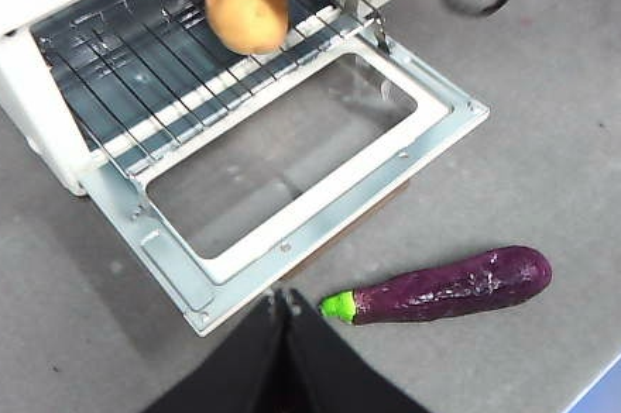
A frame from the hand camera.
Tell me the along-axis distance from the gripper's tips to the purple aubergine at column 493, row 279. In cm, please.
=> ~28.8 cm.
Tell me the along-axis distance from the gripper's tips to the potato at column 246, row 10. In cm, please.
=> ~37.3 cm.
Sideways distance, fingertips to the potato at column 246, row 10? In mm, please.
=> Left by 28 mm.
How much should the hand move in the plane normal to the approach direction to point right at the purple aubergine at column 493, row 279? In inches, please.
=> Right by 5.7 in; down by 5.8 in.
